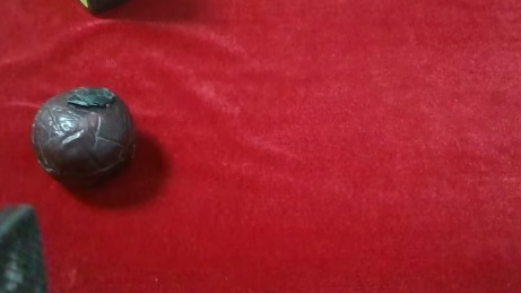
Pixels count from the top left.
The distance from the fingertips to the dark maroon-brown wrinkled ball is 28.9 cm.
